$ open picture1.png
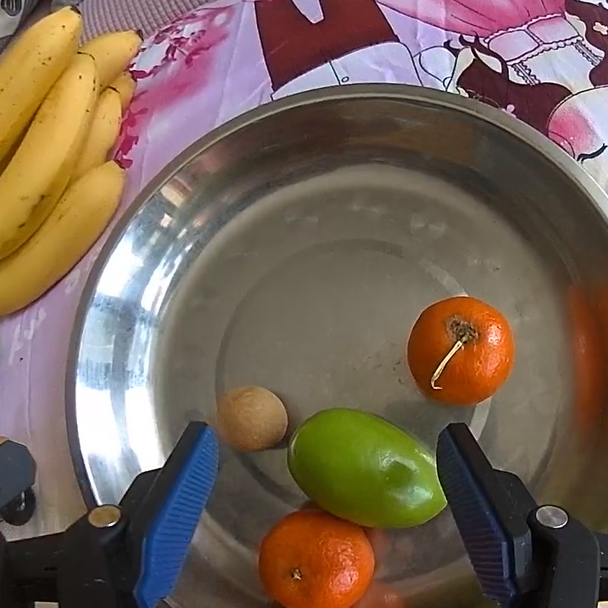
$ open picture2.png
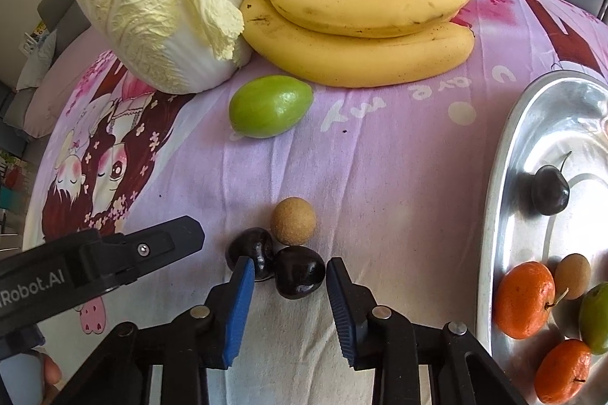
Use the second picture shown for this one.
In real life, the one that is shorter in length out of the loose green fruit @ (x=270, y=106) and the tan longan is the tan longan.
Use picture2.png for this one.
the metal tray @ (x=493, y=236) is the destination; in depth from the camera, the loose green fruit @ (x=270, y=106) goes closer
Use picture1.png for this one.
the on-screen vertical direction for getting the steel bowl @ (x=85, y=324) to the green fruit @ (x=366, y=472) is down
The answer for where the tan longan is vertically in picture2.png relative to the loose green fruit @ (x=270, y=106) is down.
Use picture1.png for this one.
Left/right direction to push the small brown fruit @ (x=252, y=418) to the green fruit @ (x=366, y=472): right.
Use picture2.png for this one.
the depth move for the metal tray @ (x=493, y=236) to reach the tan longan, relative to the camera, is farther
